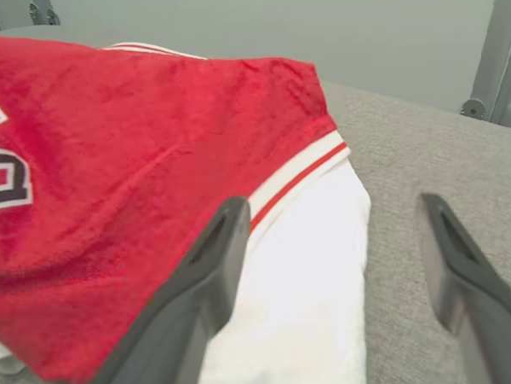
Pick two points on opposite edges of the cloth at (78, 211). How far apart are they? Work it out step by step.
True size ≈ 13.6 cm
Opposite edges: (70, 383), (86, 47)
Size in pixels = √((86 − 70)² + (383 − 47)²) = 336 px
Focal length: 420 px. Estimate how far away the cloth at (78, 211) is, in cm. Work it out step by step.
Depth = focal length × true size ÷ size in pixels = 420 × 13.6 ÷ 336 = 17.0 cm
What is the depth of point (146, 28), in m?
0.88
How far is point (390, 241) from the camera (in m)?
0.22
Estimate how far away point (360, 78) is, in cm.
71.5
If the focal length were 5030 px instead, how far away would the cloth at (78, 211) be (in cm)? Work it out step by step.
Depth = focal length × true size ÷ size in pixels = 5030 × 13.6 ÷ 336 = 203.6 cm
